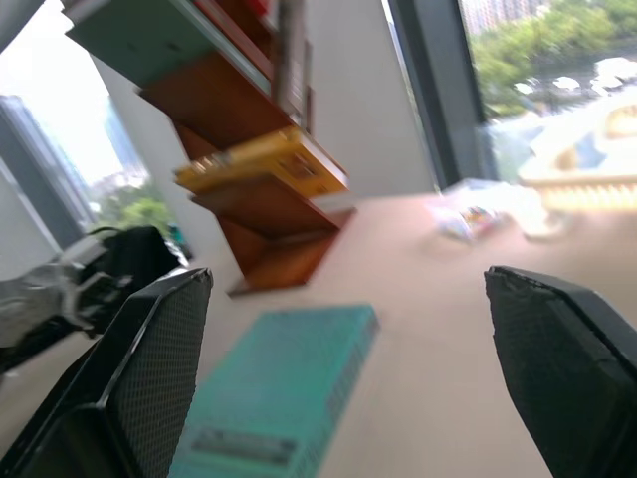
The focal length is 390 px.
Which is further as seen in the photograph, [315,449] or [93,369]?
[315,449]

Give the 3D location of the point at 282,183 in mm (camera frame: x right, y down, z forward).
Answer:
(-45, -80, 570)

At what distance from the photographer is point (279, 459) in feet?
0.949

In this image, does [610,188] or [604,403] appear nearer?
[604,403]

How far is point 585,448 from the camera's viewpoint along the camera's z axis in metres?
0.062

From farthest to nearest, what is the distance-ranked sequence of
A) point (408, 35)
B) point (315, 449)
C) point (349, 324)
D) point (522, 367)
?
point (408, 35)
point (349, 324)
point (315, 449)
point (522, 367)

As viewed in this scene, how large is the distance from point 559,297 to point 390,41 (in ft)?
2.965

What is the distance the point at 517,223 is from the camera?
49.2 centimetres

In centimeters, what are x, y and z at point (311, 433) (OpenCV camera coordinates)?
(-0.2, 14.8, 29.8)

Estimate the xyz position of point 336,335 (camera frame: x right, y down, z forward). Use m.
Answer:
(0.023, 0.096, 0.392)

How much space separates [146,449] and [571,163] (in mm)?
504

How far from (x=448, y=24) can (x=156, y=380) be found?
1.006 meters

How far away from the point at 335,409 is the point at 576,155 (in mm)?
385

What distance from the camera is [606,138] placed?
448 millimetres

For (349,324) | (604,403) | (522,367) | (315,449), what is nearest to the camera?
(604,403)

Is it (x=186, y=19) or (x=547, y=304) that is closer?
(x=547, y=304)

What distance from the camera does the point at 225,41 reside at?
51.6cm

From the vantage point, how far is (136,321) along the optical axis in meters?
0.070

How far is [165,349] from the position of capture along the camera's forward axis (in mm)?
73

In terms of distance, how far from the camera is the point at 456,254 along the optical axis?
48.7cm

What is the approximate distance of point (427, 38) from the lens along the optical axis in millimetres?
873

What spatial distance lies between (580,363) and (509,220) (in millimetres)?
485

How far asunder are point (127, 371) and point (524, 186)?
43.9 centimetres
